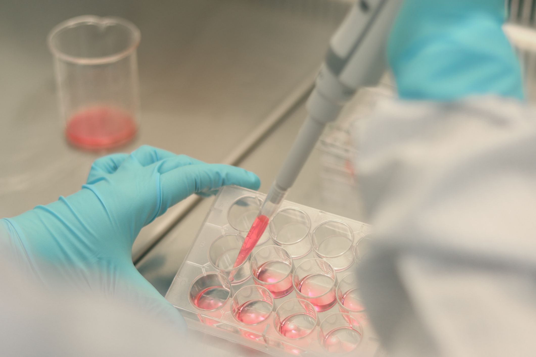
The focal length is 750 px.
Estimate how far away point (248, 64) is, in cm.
58.6
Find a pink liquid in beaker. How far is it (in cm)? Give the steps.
Pixel: (100, 128)
Edge pixels: (65, 130), (135, 125)
Span in the image = √((135 - 65)² + (130 - 125)²) = 70 px
True span ≈ 4.9 cm
Distance = focal length × true span / span in the image = 750 × 4.9 / 70 = 52.5 cm
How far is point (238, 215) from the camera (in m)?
0.432
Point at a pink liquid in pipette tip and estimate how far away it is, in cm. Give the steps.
Pixel: (251, 239)
Edge pixels: (229, 279), (264, 215)
Span in the image = √((264 - 229)² + (279 - 215)²) = 73 px
True span ≈ 4.0 cm
Distance = focal length × true span / span in the image = 750 × 4.0 / 73 = 41.1 cm
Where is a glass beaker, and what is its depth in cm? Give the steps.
Pixel: (97, 79)
Edge pixels: (90, 15), (103, 148)
Span in the image = √((103 - 90)² + (148 - 15)²) = 134 px
True span ≈ 9.4 cm
Distance = focal length × true span / span in the image = 750 × 9.4 / 134 = 52.6 cm
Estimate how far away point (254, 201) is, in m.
0.432
